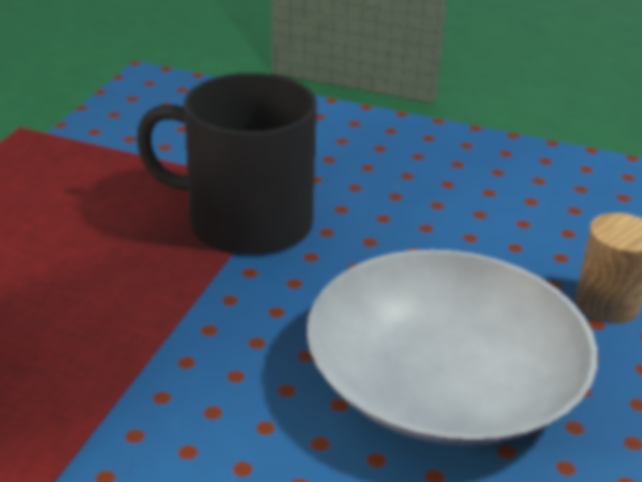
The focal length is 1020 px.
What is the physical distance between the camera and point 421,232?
0.679 meters

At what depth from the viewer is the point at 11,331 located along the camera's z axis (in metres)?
0.581

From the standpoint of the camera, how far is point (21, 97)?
2.398 meters

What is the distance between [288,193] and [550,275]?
174mm

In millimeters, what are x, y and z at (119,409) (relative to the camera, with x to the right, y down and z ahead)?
(-106, 89, 535)

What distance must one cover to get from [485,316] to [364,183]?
17.1 centimetres

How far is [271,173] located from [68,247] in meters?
0.143

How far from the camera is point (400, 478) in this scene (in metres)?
0.503

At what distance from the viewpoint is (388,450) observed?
1.700ft

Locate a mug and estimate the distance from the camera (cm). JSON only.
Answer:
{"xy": [243, 171], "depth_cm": 61.2}

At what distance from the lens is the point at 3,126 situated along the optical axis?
2.283 metres

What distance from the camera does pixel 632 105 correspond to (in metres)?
2.457

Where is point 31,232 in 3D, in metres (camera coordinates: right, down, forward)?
(-0.189, -0.005, 0.661)

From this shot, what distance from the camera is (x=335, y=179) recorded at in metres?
0.731
